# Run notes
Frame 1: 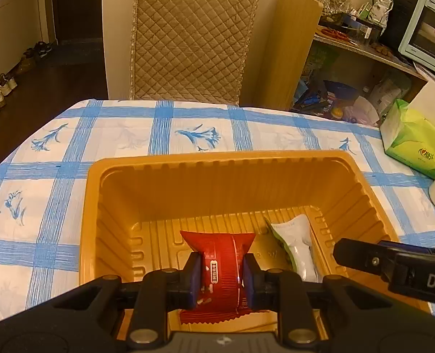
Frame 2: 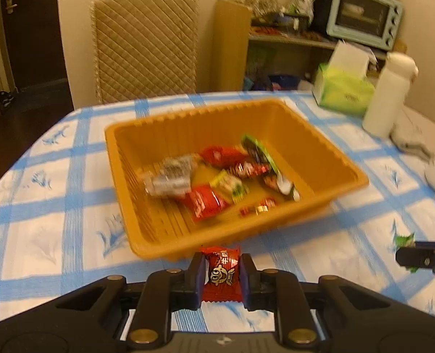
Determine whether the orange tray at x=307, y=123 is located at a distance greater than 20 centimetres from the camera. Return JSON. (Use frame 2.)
{"result": true}
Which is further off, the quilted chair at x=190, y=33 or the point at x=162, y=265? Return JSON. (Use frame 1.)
{"result": "quilted chair at x=190, y=33"}
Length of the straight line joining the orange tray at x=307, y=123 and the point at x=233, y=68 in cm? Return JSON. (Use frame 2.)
{"result_cm": 78.1}
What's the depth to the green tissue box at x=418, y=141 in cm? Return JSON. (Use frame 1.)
{"result_cm": 37.0}
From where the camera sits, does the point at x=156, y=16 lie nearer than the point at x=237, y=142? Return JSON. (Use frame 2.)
{"result": false}
